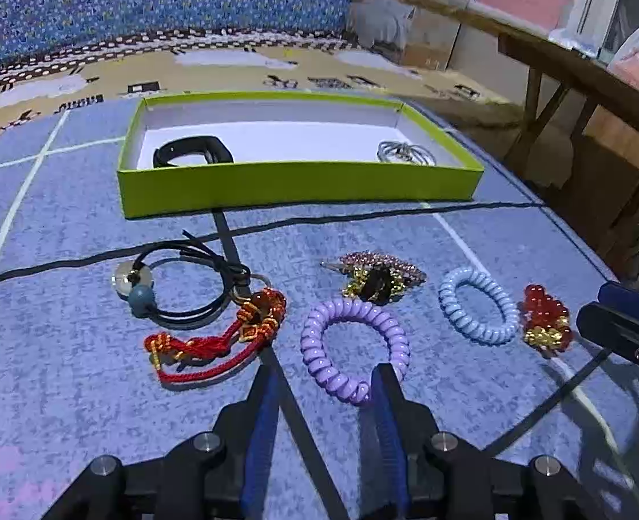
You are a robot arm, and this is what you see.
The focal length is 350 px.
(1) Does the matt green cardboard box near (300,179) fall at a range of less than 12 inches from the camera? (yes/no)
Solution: Yes.
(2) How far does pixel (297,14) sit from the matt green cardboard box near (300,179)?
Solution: 56.2 inches.
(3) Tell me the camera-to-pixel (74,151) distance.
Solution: 10.0 inches.
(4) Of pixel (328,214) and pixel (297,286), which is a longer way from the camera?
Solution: Pixel (328,214).
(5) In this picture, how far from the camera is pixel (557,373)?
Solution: 6.4 inches.
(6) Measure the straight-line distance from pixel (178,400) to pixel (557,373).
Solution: 7.8 inches.
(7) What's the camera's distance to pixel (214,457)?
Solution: 2.7 inches.
